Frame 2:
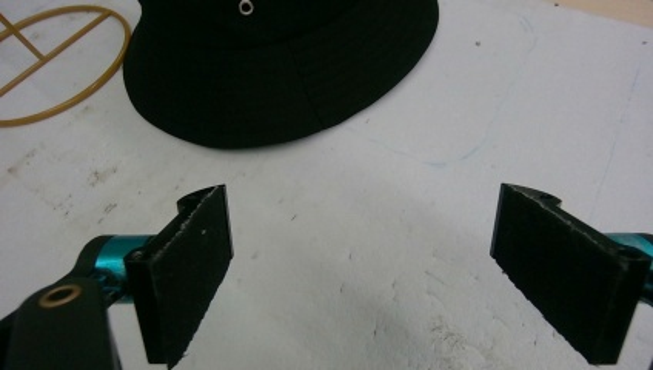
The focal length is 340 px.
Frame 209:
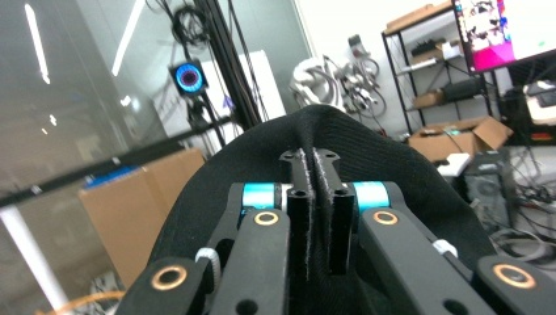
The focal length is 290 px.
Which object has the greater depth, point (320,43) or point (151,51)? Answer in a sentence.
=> Point (320,43) is the farther one.
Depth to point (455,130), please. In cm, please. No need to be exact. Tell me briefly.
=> Somewhere near 225 cm.
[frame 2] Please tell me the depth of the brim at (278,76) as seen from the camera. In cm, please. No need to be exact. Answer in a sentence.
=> I'd estimate 23 cm.
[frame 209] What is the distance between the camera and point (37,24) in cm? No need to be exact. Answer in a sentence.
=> I'd estimate 205 cm.
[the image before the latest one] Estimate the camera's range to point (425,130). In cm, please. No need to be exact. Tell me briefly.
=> Around 23 cm.
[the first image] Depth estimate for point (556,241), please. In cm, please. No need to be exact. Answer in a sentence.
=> Point (556,241) sits about 8 cm away.
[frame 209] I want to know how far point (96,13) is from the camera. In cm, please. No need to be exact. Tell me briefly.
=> 227 cm.
